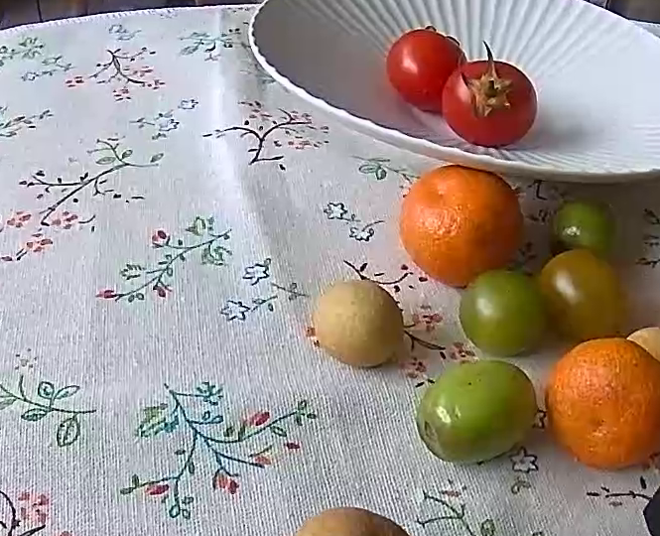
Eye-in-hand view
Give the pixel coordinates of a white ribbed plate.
(624, 89)
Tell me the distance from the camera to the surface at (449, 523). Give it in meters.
0.184 meters
